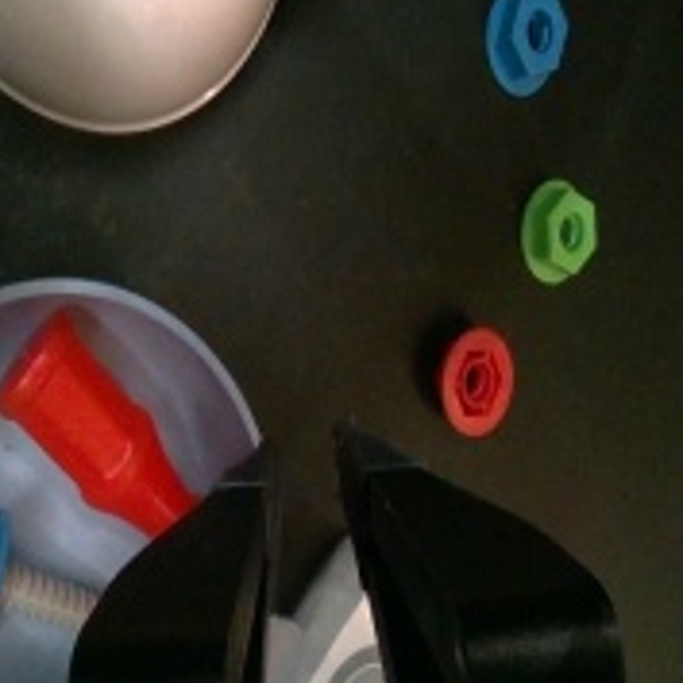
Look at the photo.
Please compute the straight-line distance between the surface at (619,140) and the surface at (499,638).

~31.1 cm

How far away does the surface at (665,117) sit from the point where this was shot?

~34.4 cm

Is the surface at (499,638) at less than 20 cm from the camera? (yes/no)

yes

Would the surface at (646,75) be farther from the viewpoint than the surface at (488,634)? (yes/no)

yes

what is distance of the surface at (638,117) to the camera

~33.8 cm

